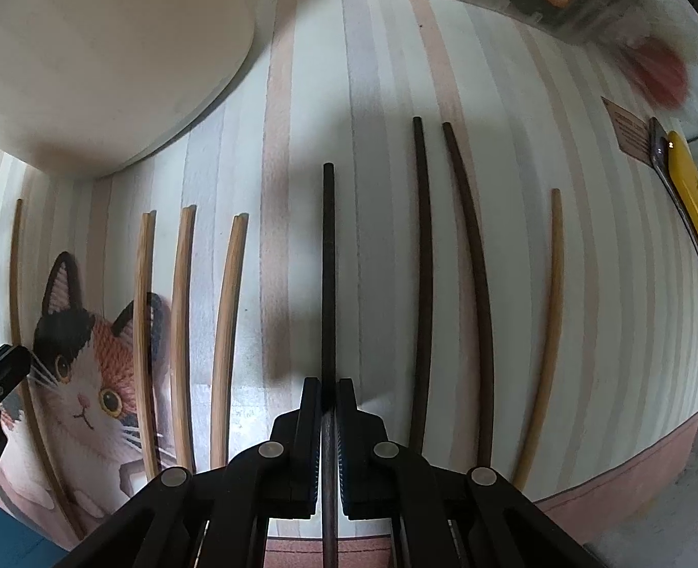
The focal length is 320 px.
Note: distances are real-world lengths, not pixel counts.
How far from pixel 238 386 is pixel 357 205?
0.084 m

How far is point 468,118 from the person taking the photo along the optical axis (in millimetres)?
125

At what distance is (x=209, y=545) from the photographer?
37 mm

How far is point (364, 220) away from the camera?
0.120 m

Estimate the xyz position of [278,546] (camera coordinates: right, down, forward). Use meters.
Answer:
(-0.032, 0.126, 0.111)

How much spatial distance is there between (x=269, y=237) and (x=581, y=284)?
5.76 inches

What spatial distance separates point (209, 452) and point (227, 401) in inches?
1.07

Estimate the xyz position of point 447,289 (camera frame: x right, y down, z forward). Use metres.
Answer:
(0.039, 0.002, 0.121)

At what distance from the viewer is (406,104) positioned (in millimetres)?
123

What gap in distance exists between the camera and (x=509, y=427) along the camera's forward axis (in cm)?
12.0

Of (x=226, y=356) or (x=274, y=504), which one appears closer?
(x=274, y=504)

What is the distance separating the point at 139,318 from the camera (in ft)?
0.367

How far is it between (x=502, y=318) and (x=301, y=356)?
0.084 m

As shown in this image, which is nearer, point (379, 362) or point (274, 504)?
point (274, 504)

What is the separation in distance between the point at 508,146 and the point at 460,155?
0.029m

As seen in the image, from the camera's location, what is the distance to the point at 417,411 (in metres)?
0.117

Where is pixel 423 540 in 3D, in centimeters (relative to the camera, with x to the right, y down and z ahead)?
(1.5, 4.6, 4.2)

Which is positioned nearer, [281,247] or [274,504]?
[274,504]

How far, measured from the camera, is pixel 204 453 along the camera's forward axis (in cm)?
11.1

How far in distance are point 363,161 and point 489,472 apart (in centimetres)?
11.5

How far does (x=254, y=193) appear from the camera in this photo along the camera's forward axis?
0.117 metres
